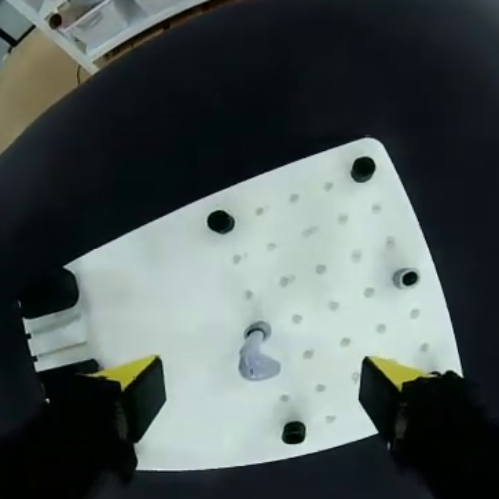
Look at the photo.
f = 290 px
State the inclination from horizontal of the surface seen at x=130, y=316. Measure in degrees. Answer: 0°
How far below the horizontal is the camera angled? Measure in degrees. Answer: 76°
